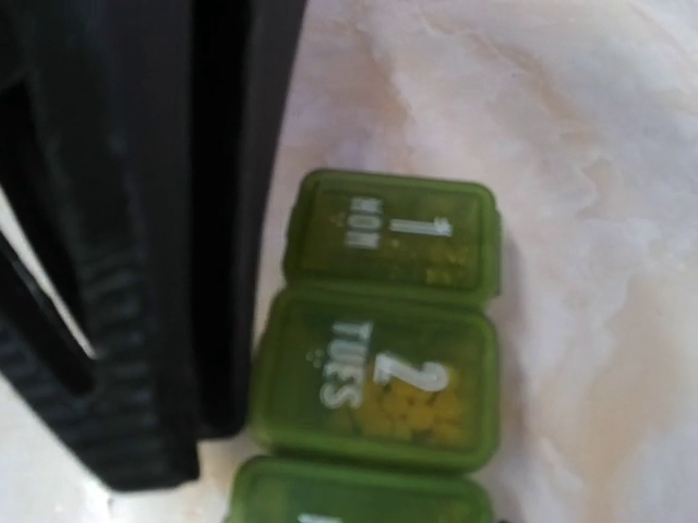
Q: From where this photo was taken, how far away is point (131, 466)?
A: 6.8 centimetres
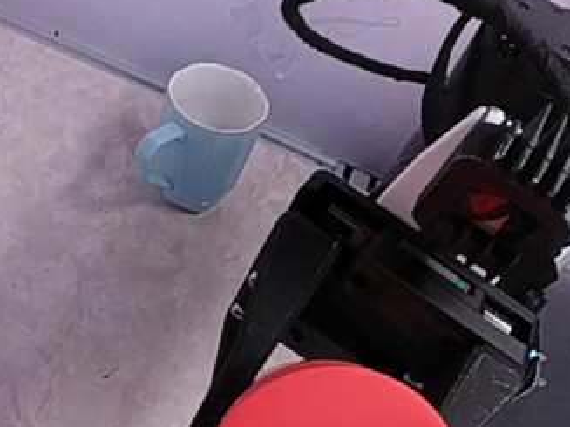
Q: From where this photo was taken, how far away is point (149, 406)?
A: 41.7 centimetres
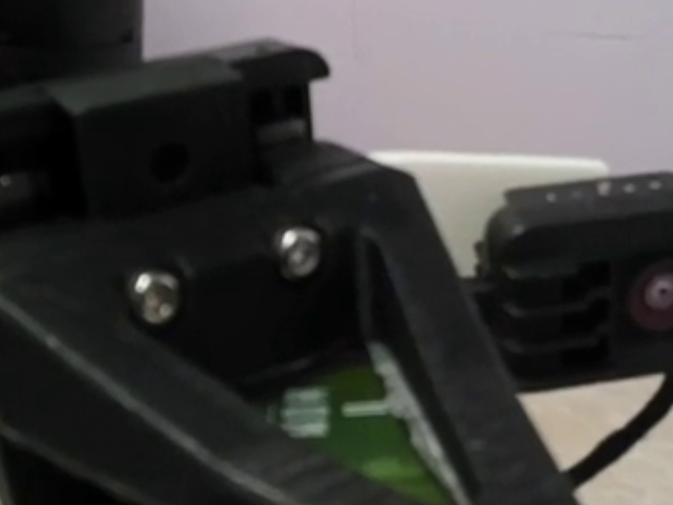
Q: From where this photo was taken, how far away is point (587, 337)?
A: 18.3 centimetres
